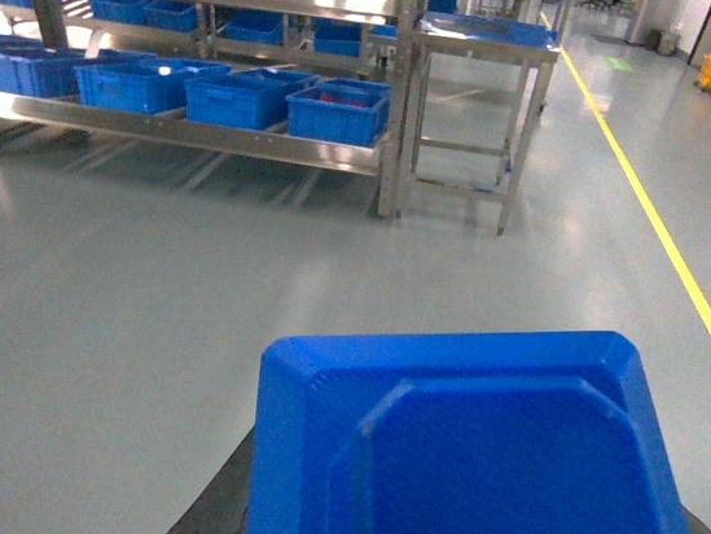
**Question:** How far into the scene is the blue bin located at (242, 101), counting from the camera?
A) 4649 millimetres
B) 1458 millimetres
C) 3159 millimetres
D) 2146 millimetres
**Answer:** D

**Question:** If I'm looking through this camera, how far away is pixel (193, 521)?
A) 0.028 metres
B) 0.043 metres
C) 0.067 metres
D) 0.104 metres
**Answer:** C

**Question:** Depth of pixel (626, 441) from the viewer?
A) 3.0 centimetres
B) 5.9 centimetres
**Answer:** B

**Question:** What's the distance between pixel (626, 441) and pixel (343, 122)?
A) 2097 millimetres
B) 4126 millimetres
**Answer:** A

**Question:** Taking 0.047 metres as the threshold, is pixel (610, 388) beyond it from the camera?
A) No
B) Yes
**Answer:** B

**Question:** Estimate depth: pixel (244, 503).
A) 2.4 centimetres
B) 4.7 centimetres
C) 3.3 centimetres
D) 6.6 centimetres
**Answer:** D

